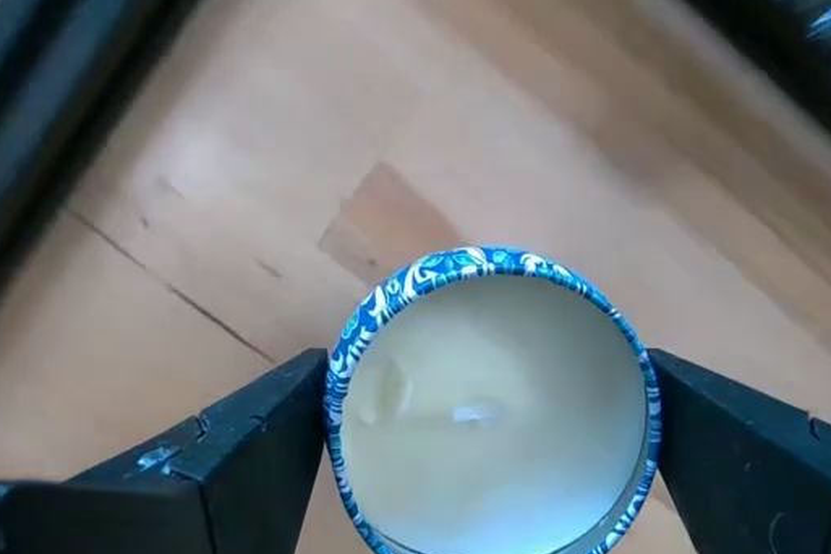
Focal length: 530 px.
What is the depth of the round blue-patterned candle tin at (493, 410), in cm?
9.3
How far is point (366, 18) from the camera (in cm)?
11.3
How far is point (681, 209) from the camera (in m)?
0.123
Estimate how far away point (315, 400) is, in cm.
9.3
